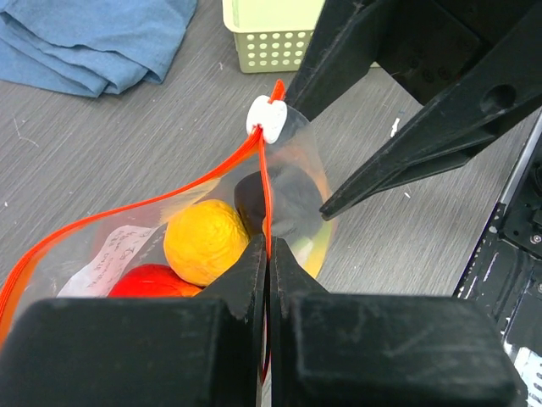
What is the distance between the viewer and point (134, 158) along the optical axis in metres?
0.41

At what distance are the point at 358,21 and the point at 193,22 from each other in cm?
42.3

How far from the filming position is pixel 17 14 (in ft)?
1.31

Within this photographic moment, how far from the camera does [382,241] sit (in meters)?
0.38

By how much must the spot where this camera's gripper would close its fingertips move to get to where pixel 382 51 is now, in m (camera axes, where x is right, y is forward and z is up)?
(0.059, 0.017, 0.095)

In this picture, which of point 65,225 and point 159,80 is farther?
point 159,80

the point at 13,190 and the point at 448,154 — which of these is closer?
the point at 448,154

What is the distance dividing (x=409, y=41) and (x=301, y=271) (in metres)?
0.12

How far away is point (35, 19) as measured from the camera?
0.41 m

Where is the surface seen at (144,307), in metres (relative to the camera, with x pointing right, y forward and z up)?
(-0.013, 0.034, -0.011)

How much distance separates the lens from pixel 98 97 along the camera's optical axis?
0.43 m

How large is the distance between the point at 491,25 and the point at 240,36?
0.31 m

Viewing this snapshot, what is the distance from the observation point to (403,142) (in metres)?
0.12

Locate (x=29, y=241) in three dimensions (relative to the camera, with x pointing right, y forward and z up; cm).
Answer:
(-27.8, 37.8, -4.2)

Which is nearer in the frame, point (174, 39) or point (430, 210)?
point (430, 210)

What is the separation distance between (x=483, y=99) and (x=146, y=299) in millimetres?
117

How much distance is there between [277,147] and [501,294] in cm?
36.6

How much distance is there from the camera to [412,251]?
1.251 ft

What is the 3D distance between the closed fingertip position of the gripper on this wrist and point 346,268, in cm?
24.8

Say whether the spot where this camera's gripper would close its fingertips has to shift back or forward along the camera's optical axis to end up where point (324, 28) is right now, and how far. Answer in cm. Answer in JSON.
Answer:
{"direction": "back", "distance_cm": 2.0}

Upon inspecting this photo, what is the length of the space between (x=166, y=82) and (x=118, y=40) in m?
0.07

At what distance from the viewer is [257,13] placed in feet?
1.55

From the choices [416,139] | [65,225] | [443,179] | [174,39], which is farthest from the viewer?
[174,39]

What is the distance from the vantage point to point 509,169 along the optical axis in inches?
16.28

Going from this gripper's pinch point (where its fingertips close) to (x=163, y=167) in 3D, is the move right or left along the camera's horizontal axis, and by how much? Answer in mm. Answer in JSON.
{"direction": "left", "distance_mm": 130}

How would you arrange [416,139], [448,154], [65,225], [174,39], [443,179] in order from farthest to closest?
[174,39]
[443,179]
[65,225]
[448,154]
[416,139]

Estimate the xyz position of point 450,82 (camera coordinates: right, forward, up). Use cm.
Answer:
(7.9, 14.6, 5.4)
